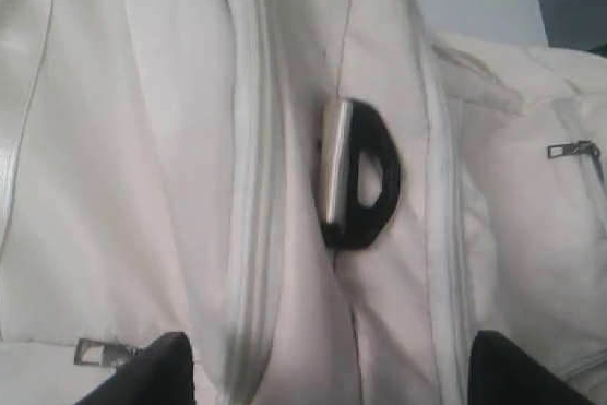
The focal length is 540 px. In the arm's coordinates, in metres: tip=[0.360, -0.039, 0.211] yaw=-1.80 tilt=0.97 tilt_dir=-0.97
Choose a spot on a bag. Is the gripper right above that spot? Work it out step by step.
Bag: at (157, 212)
Where the gripper would land: (31, 382)
Offset right in the image ~ 0.024 m
Offset up in the image ~ 0.075 m
Image right, in the arm's axes = (cos(yaw), sin(yaw)) = (cos(-1.80), sin(-1.80)) = (-0.227, -0.974)
Image up, in the arm's axes = (-sin(yaw), cos(yaw)) = (0.974, -0.227)
Move = offset right * image right + offset up * image up = 0.024 * (-0.227, -0.974) + 0.075 * (0.974, -0.227) = (0.068, -0.040) m
New position = tip + move = (0.360, -0.039) + (0.068, -0.040) = (0.428, -0.079) m
Length of the move = sqrt(0.068**2 + (-0.040)**2) = 0.079 m
Lined up (within 0.02 m)? 0.079 >= 0.02, so no
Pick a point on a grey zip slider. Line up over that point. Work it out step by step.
Grey zip slider: at (580, 147)
Where the gripper would land: (31, 382)
Offset right in the image ~ 0.312 m
Offset up in the image ~ 0.174 m
Image right, in the arm's axes = (cos(yaw), sin(yaw)) = (cos(-1.80), sin(-1.80)) = (-0.227, -0.974)
Image up, in the arm's axes = (-sin(yaw), cos(yaw)) = (0.974, -0.227)
Move = offset right * image right + offset up * image up = 0.312 * (-0.227, -0.974) + 0.174 * (0.974, -0.227) = (0.099, -0.343) m
New position = tip + move = (0.360, -0.039) + (0.099, -0.343) = (0.459, -0.382) m
Length of the move = sqrt(0.099**2 + (-0.343)**2) = 0.357 m
Already lined up (within 0.02 m)? 0.357 >= 0.02, so no
